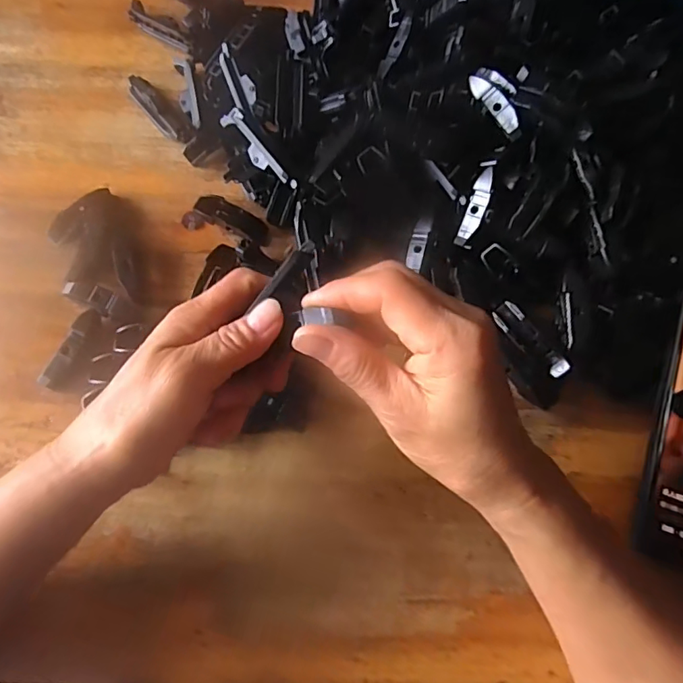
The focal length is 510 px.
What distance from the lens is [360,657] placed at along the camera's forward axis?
28.7cm

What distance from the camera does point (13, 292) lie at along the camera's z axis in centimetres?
30.9

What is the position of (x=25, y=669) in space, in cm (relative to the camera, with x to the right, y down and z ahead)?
(-15.8, 16.1, 25.6)

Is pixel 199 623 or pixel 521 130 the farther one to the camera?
pixel 521 130

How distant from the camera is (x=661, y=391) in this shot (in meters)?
0.333

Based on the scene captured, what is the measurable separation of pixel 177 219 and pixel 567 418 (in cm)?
28.4

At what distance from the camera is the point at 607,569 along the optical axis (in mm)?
240

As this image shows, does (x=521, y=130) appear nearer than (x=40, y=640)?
No

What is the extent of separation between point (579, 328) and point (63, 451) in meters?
0.286

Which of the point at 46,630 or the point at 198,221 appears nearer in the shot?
the point at 46,630

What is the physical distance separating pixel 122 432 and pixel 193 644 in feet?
0.449

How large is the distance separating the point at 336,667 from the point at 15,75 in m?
0.459

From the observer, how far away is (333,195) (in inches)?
12.89

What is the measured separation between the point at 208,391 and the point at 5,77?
13.21 inches

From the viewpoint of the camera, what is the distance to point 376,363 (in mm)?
224

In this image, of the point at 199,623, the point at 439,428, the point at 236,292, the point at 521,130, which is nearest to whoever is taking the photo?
the point at 439,428

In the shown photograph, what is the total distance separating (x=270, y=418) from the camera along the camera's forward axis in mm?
306

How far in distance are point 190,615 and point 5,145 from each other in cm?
33.9

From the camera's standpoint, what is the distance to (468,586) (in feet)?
1.013

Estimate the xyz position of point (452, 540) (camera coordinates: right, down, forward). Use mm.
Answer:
(60, 111, 316)

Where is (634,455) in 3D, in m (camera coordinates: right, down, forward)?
(0.166, 0.063, 0.328)

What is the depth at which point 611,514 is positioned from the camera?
1.055 feet

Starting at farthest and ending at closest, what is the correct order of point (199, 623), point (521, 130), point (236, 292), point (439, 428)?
point (521, 130)
point (199, 623)
point (236, 292)
point (439, 428)
